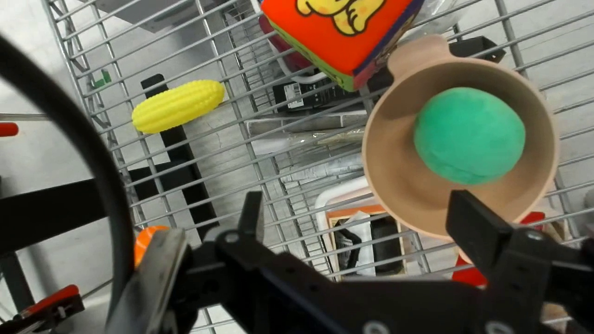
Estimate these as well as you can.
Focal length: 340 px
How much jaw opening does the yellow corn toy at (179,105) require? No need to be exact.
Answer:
roughly 31 mm
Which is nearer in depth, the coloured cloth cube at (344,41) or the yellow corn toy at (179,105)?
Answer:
the coloured cloth cube
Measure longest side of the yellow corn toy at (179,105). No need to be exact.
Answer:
roughly 90 mm
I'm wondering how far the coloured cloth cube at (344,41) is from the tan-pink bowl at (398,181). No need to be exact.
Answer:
roughly 123 mm
